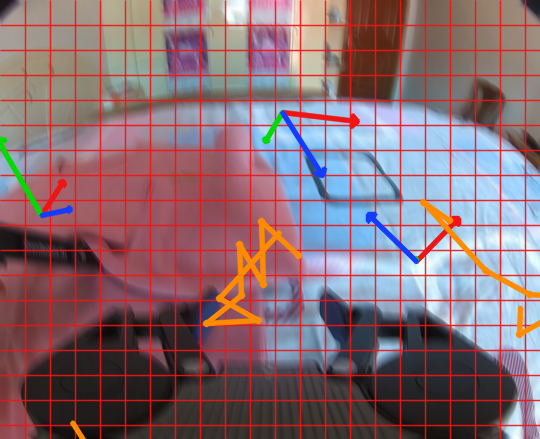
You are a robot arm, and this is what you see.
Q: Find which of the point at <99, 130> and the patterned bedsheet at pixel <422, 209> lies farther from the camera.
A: the point at <99, 130>
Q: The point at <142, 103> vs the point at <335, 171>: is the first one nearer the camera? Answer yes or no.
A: no
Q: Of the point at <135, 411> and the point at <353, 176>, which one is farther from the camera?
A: the point at <353, 176>
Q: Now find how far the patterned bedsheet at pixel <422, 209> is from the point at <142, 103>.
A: 213.2cm
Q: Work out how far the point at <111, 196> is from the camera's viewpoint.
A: 24.4cm
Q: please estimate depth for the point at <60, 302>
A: 16.5cm
